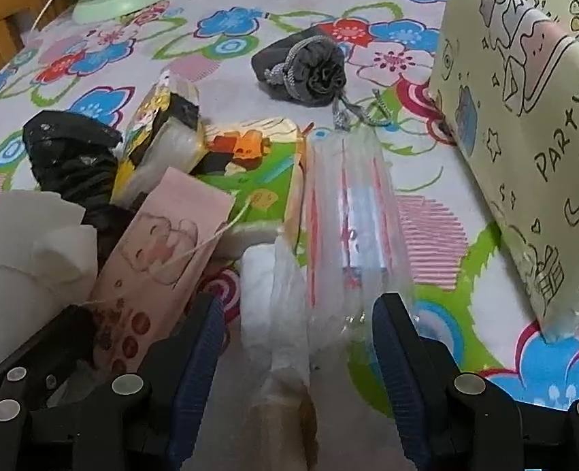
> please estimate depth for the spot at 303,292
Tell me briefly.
That's 5.9 inches.
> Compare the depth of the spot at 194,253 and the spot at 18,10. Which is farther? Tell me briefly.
The spot at 18,10 is the more distant one.
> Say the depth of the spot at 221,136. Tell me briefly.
It's 8.2 inches away.
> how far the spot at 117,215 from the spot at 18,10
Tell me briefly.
26.3 inches or so.
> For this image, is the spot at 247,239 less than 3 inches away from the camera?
No
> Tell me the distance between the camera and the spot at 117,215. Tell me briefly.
7.2 inches, roughly.
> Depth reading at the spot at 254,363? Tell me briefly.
Depth: 5.6 inches.
